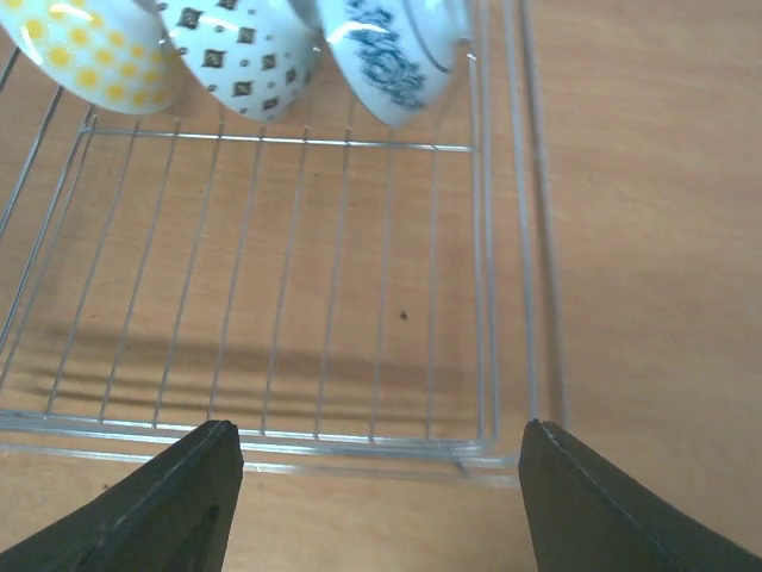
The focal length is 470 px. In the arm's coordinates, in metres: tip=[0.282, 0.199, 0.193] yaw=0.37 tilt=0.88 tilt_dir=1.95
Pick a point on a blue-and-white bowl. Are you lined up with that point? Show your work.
Blue-and-white bowl: at (393, 47)
Going straight down, the gripper lands at: (384, 477)
Offset right in the image ≈ 0.006 m
Offset up in the image ≈ 0.213 m
Image right, in the arm's axes = (cos(yaw), sin(yaw)) = (cos(0.37), sin(0.37)) = (0.932, 0.362)
Image up, in the arm's axes = (-sin(yaw), cos(yaw)) = (-0.362, 0.932)
Move = offset right × image right + offset up × image up = 0.006 × (0.932, 0.362) + 0.213 × (-0.362, 0.932) = (-0.072, 0.201) m
New position = tip + move = (0.282, 0.199) + (-0.072, 0.201) = (0.210, 0.400) m
Length of the move = √((-0.072)² + 0.201²) = 0.214 m
Lined up (within 0.02 m)? 0.214 ≥ 0.02, so no
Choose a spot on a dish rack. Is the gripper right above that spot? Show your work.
Dish rack: at (329, 280)
Going straight down, the gripper lands at: (384, 477)
Offset right in the image ≈ -0.036 m
Offset up in the image ≈ 0.120 m
Image right, in the arm's axes = (cos(yaw), sin(yaw)) = (cos(0.37), sin(0.37)) = (0.932, 0.362)
Image up, in the arm's axes = (-sin(yaw), cos(yaw)) = (-0.362, 0.932)
Move = offset right × image right + offset up × image up = -0.036 × (0.932, 0.362) + 0.120 × (-0.362, 0.932) = (-0.077, 0.099) m
New position = tip + move = (0.282, 0.199) + (-0.077, 0.099) = (0.205, 0.298) m
Length of the move = √((-0.077)² + 0.099²) = 0.125 m
Lined up (within 0.02 m)? 0.125 ≥ 0.02, so no
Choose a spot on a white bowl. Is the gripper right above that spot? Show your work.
White bowl: at (250, 50)
Going straight down, the gripper lands at: (384, 477)
Offset right in the image ≈ -0.074 m
Offset up in the image ≈ 0.218 m
Image right, in the arm's axes = (cos(yaw), sin(yaw)) = (cos(0.37), sin(0.37)) = (0.932, 0.362)
Image up, in the arm's axes = (-sin(yaw), cos(yaw)) = (-0.362, 0.932)
Move = offset right × image right + offset up × image up = -0.074 × (0.932, 0.362) + 0.218 × (-0.362, 0.932) = (-0.148, 0.176) m
New position = tip + move = (0.282, 0.199) + (-0.148, 0.176) = (0.134, 0.375) m
Length of the move = √((-0.148)² + 0.176²) = 0.230 m
Lined up (within 0.02 m)? 0.230 ≥ 0.02, so no
